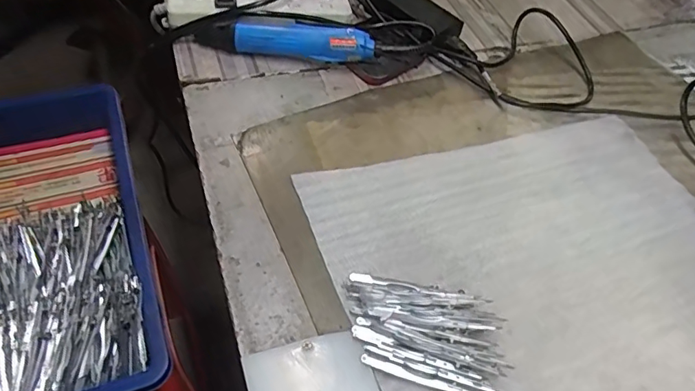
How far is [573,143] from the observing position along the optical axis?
579mm

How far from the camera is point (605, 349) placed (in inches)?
17.11

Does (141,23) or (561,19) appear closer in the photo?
(561,19)

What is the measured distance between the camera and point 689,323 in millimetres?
455

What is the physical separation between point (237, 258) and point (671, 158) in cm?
48.6

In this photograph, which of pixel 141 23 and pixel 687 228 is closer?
pixel 687 228

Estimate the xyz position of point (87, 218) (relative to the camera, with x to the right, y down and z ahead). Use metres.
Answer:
(-0.293, 0.026, 0.580)

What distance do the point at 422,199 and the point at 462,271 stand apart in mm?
82

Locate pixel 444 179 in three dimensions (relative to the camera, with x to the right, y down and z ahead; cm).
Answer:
(9.8, -1.7, 52.1)

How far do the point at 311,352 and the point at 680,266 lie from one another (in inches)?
14.16

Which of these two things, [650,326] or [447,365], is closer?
[447,365]

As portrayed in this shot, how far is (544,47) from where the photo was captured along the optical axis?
26.74 inches

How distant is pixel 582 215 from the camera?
51.7 centimetres

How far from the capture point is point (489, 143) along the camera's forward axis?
0.565 meters

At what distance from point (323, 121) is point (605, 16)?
1.510ft

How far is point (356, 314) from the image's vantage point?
41.9cm

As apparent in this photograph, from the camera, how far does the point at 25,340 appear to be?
47.4 cm

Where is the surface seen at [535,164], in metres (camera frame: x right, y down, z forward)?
(0.201, -0.033, 0.550)

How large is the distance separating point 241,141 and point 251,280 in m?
0.158

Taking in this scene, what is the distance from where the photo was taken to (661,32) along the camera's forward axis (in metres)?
0.720

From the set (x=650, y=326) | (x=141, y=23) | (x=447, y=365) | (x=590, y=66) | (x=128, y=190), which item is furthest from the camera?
(x=141, y=23)

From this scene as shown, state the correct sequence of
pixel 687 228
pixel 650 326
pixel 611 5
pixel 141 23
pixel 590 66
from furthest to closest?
pixel 141 23
pixel 611 5
pixel 590 66
pixel 687 228
pixel 650 326

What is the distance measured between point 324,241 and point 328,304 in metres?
0.063
